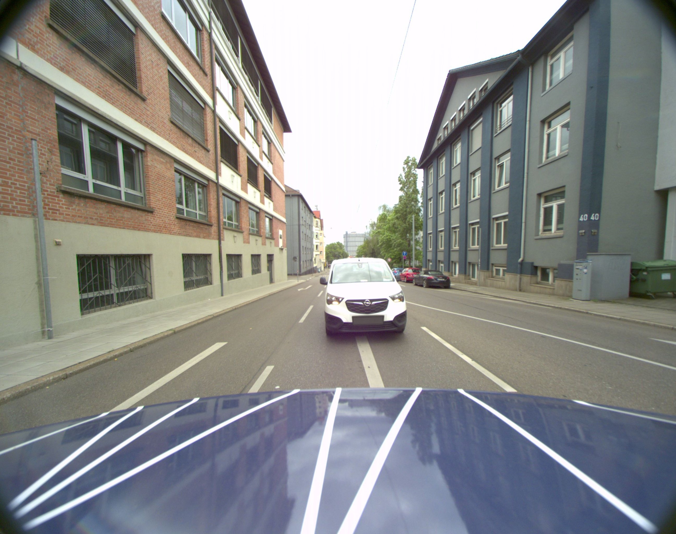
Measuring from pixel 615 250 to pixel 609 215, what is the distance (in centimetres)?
150

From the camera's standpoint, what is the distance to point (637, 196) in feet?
32.2

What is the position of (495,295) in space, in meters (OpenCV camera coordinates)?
(8.83, 1.44, 13.39)

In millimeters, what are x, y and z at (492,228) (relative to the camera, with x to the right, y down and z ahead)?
(10485, -2836, 16295)

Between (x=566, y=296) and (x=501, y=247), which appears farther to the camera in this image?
(x=501, y=247)

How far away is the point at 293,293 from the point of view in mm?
16289

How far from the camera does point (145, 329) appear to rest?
6.67m

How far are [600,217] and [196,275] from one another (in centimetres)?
1755

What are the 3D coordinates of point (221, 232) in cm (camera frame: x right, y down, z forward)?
(-651, -206, 1307)

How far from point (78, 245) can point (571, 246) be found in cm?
1769

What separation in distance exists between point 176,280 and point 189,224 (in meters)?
2.55

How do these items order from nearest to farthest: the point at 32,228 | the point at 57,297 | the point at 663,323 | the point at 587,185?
the point at 32,228
the point at 57,297
the point at 663,323
the point at 587,185

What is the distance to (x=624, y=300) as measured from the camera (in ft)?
30.7

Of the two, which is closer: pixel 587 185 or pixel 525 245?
pixel 587 185

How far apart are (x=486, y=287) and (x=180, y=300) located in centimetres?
1823

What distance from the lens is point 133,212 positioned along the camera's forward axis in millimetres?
7477

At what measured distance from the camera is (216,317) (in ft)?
27.1

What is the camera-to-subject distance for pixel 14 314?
4.71m

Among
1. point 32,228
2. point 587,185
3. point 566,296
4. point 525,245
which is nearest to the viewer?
point 32,228

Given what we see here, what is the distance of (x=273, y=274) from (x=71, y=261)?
18.0 m

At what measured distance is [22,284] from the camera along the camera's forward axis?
4849 millimetres

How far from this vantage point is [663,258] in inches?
380

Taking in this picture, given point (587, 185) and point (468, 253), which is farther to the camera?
point (468, 253)
